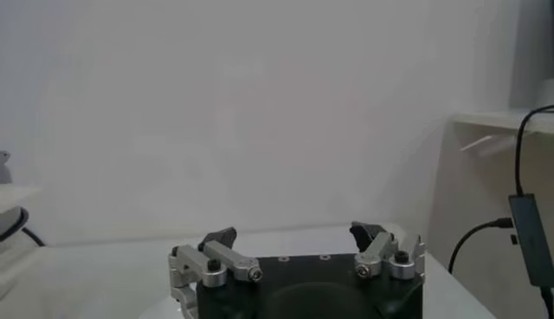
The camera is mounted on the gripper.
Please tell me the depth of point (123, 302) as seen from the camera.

39.5 centimetres.

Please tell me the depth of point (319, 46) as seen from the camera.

50.1 centimetres.

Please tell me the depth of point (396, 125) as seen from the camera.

52.7 centimetres.

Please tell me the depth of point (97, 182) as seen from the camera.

56.1 centimetres.

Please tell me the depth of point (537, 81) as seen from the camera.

50.3 centimetres.

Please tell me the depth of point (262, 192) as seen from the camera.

56.7 centimetres.

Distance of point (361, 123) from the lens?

52.9 centimetres.

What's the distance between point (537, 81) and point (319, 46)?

39.4 centimetres.

